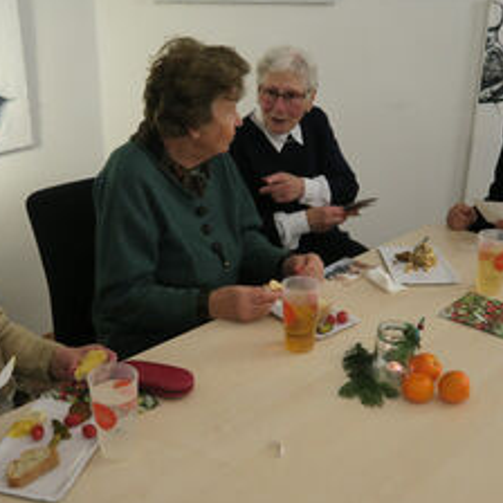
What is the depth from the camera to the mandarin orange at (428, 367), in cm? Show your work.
Edge pixels: (408, 366), (442, 366)
Physical size parallel to the image plane ~ 6.5 cm
Size in pixels = 442 - 408 = 34 px
Focal length ~ 690 px
Depth = focal length * physical size / size in pixels = 690 * 6.5 / 34 = 131.9 cm
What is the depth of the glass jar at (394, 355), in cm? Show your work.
Edge pixels: (400, 321), (394, 389)
Physical size parallel to the image plane ~ 13.7 cm
Size in pixels = sqrt((400 - 394)**2 + (389 - 321)**2) = 68 px
Depth = focal length * physical size / size in pixels = 690 * 13.7 / 68 = 139.0 cm
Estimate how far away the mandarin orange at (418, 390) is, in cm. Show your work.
Edge pixels: (401, 388), (436, 388)
Physical size parallel to the image plane ~ 6.5 cm
Size in pixels = 436 - 401 = 35 px
Depth = focal length * physical size / size in pixels = 690 * 6.5 / 35 = 128.1 cm
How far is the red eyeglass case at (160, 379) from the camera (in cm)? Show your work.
Edge pixels: (126, 361), (193, 374)
Physical size parallel to the image plane ~ 12.8 cm
Size in pixels = sqrt((193 - 126)**2 + (374 - 361)**2) = 68 px
Depth = focal length * physical size / size in pixels = 690 * 12.8 / 68 = 129.9 cm
